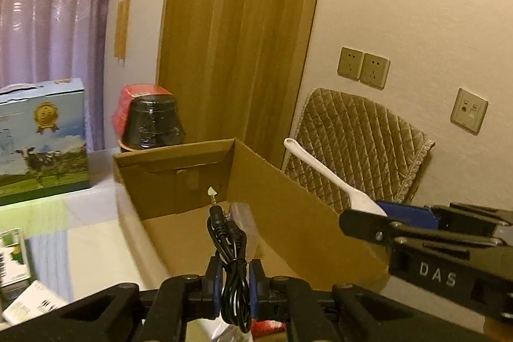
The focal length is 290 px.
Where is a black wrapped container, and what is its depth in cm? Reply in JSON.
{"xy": [153, 122], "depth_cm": 48.7}
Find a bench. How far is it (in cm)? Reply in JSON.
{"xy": [59, 219], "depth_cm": 43.5}
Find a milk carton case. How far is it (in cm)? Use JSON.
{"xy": [22, 145], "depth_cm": 40.2}
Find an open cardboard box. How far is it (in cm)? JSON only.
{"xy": [294, 200], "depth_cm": 39.6}
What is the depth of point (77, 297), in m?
0.322
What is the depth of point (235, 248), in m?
0.155
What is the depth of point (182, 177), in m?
0.469
